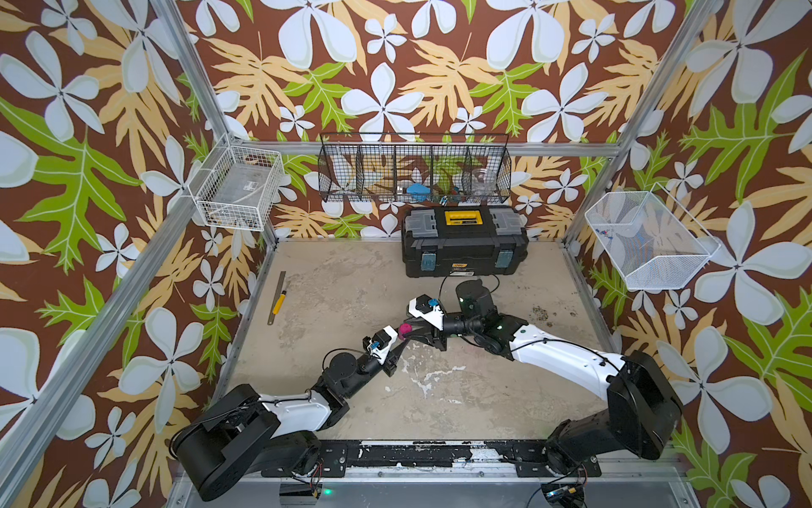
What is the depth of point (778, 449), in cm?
54.1
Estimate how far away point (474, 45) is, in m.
0.757
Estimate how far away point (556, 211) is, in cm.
117.2
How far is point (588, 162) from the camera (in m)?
1.010
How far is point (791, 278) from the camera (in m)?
0.529
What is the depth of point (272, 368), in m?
0.911
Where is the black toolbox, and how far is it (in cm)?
(437, 241), 98.6 cm
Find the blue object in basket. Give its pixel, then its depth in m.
(420, 192), 0.959 m
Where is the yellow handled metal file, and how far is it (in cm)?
(281, 295), 105.5 cm
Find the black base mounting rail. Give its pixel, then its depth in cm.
(529, 458), 75.7 cm
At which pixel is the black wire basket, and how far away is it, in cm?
(397, 168), 98.6 cm
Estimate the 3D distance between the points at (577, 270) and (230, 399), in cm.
119.8
